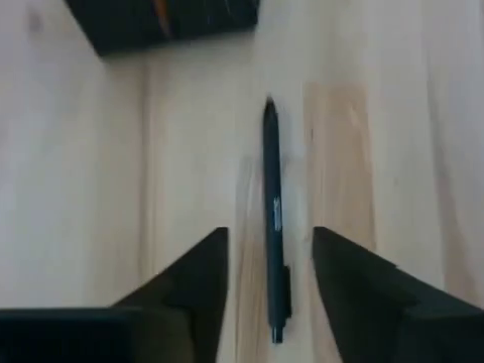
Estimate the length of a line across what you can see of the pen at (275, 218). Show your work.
Physical span ≈ 15.0 cm
Endpoints: (272, 100), (280, 343)
Apparent span = √((280 - 272)² + (343 - 100)²) = 243 px
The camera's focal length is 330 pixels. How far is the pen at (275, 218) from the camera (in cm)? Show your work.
Distance = focal length · physical span / apparent span = 330 · 15.0 / 243 = 20.4 cm
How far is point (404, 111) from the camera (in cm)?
22.5
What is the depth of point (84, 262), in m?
0.192
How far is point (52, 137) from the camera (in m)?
0.202
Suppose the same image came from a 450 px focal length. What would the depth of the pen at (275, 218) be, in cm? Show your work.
Distance = focal length · physical span / apparent span = 450 · 15.0 / 243 = 27.8 cm
